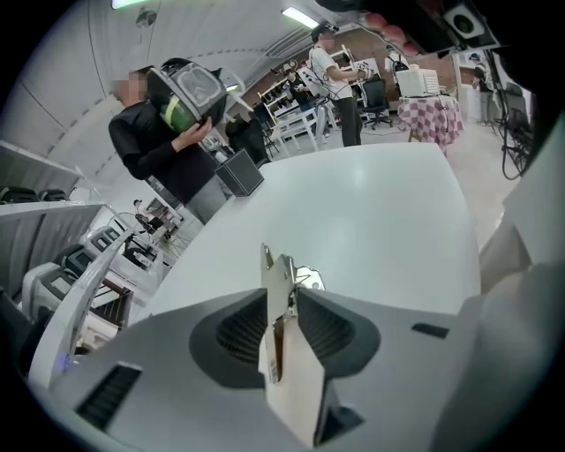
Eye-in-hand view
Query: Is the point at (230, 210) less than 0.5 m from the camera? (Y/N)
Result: Y
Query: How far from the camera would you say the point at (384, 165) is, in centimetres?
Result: 20.7 cm, roughly.
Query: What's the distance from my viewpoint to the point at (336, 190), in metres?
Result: 0.227 m, roughly.
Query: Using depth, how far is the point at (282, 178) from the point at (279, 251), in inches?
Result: I get 9.2 in.
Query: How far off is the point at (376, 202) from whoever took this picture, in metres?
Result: I'd say 0.170 m.
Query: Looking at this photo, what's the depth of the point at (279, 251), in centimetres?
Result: About 20.2 cm.
